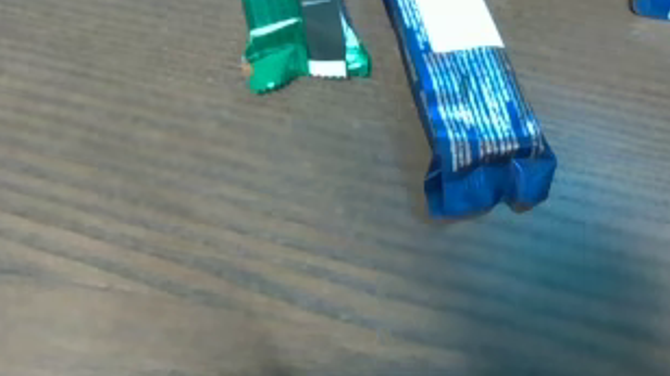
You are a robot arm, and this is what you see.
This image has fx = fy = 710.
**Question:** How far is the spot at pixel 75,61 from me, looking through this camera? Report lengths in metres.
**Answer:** 0.232 metres

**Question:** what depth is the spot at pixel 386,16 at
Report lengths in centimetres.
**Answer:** 24.1 centimetres

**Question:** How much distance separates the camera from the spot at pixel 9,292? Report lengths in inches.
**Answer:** 7.6 inches

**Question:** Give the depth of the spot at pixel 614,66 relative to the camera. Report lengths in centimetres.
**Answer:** 23.0 centimetres

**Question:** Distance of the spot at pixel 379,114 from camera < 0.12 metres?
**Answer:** No

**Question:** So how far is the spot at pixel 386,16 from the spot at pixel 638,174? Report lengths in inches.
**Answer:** 3.9 inches

